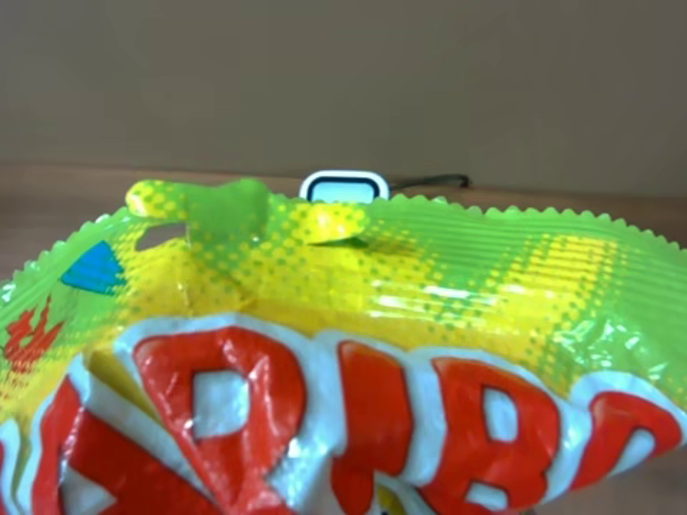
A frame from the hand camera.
i need the depth for pixel (627, 198)
A) 169cm
B) 93cm
C) 51cm
D) 28cm
C) 51cm
i need the depth for pixel (218, 162)
A) 35cm
B) 172cm
C) 101cm
D) 60cm
D) 60cm
i need the depth for pixel (45, 83)
A) 101cm
B) 29cm
C) 191cm
D) 54cm
D) 54cm
i need the depth for pixel (338, 186)
A) 47cm
B) 25cm
A) 47cm
